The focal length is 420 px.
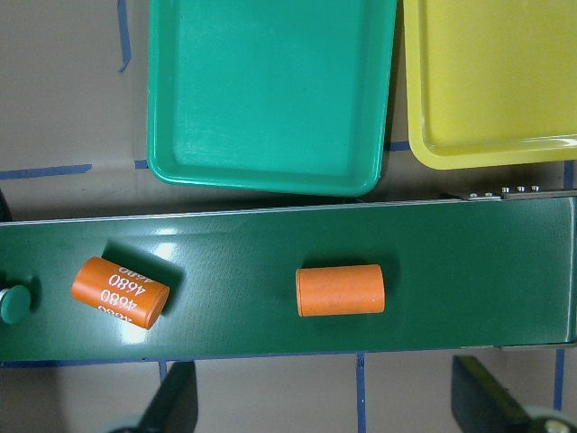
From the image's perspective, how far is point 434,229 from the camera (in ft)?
1.339

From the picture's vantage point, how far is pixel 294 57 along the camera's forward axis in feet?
1.495

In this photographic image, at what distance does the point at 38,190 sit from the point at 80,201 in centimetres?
5.2

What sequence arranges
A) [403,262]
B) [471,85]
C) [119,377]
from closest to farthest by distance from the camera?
[403,262] → [471,85] → [119,377]

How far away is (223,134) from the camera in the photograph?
0.471 m

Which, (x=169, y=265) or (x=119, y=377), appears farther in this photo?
(x=119, y=377)

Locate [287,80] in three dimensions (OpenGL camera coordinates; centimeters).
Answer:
(-0.7, 14.7, -46.0)

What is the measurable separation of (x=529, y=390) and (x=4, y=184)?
0.682 metres

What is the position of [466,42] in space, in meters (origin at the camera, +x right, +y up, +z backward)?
(0.185, 0.183, -0.445)

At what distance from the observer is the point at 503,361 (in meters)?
0.503

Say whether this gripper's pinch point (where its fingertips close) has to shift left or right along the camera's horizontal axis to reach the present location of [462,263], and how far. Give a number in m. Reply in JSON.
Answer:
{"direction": "right", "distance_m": 0.155}

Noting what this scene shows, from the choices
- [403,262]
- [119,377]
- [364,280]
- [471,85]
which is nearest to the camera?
[364,280]

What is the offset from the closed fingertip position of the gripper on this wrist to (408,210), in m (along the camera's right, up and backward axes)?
(0.101, 0.063, -0.247)

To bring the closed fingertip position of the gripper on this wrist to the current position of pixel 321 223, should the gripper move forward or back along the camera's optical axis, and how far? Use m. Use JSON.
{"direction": "forward", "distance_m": 0.253}

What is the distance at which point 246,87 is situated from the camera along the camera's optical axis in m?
0.462

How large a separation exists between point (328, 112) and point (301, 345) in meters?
0.253

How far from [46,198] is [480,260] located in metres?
0.490

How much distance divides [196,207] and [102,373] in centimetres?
24.9

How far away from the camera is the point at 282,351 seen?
43.3 cm

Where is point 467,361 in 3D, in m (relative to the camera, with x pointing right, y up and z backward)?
(0.058, -0.049, -0.138)

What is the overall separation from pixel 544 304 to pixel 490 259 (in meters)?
0.071

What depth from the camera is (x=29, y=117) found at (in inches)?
18.89

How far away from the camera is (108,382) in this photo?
1.729 feet

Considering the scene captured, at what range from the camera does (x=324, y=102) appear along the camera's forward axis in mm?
462

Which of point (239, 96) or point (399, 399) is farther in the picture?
point (399, 399)

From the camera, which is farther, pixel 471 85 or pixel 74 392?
pixel 74 392

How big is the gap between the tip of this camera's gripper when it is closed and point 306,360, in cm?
37.3
